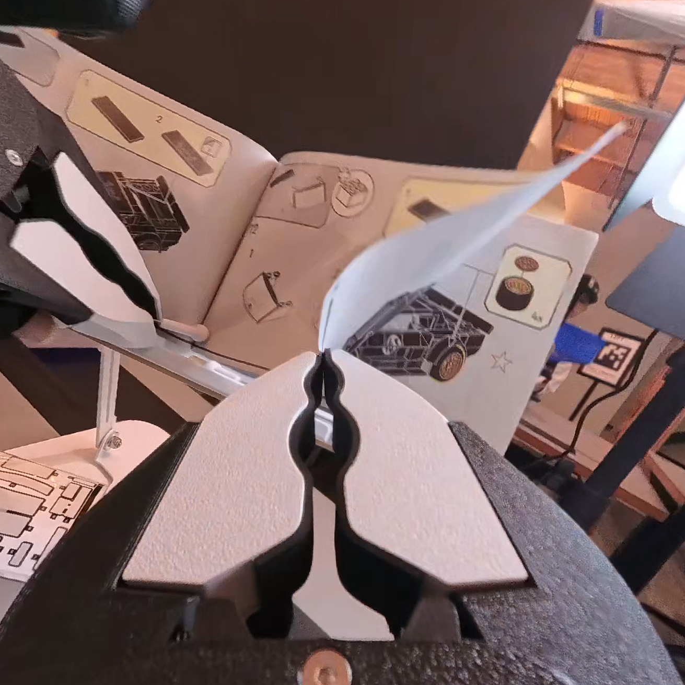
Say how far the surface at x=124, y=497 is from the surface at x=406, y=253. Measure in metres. ~0.113 metres
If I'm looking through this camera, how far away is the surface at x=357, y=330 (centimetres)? ~15.6 centimetres
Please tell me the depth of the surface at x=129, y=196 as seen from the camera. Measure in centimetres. ~24.1 centimetres
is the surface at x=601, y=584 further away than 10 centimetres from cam Nope
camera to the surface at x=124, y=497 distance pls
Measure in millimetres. ~73 millimetres
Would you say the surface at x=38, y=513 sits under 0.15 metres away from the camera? Nope
